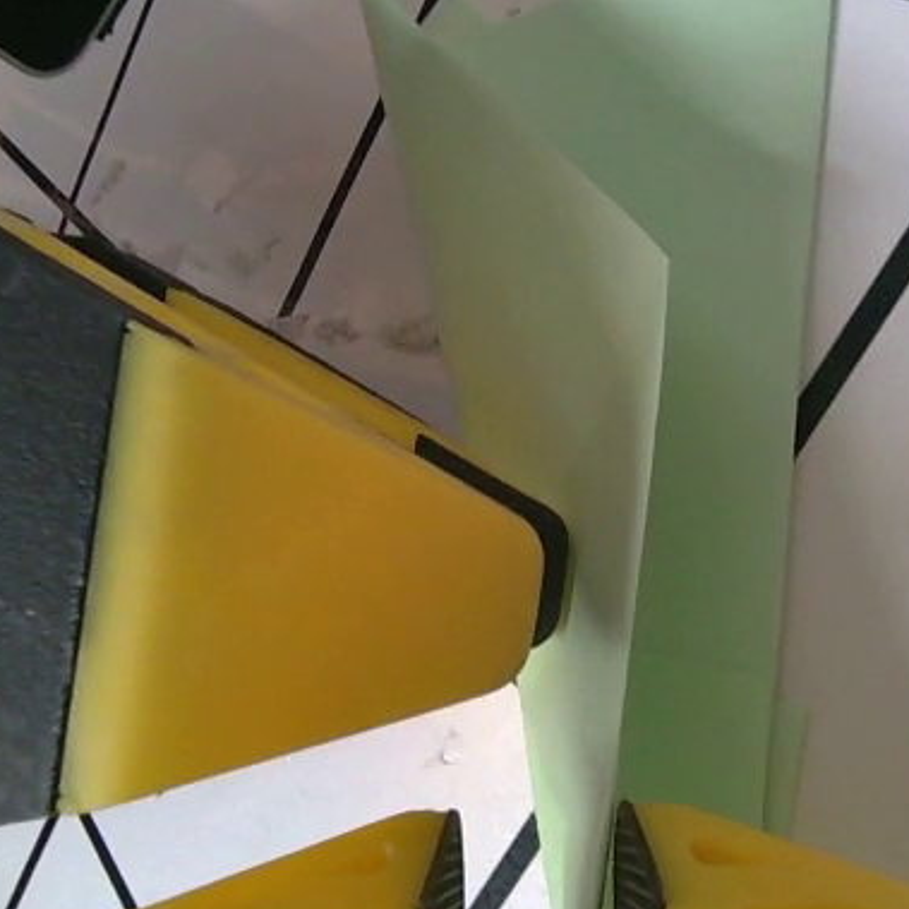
### Q: how far are the fingertips from the green sheet at column 624, row 353 in centimetres? A rough figure will do.
6 centimetres

